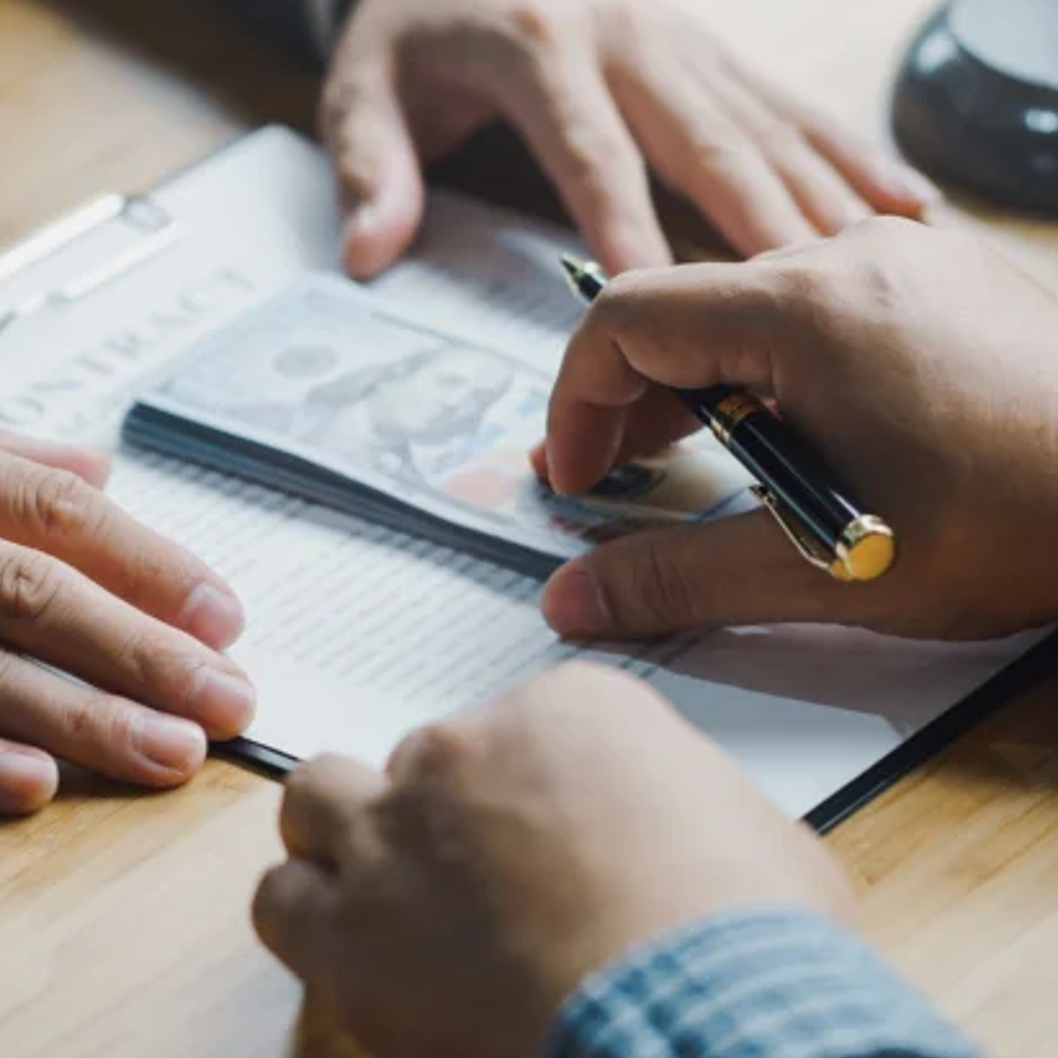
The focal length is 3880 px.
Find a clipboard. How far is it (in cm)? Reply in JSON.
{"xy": [294, 245], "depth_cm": 92.2}
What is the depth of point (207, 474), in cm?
85.2
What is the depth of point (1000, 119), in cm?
90.6
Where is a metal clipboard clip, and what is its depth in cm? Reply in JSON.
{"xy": [6, 294], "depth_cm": 91.4}
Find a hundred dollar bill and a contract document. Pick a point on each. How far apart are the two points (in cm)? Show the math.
Hundred dollar bill: at (402, 426), depth ~ 84.6 cm
Contract document: at (379, 467), depth ~ 83.4 cm
Offset across the image ~ 1.0 cm
Depth offset = 84.6 - 83.4 = 1.2 cm
Distance = sqrt(offset across the image**2 + depth offset**2) = sqrt(1.0**2 + 1.2**2) = 1.6 cm
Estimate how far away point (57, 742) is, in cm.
77.7
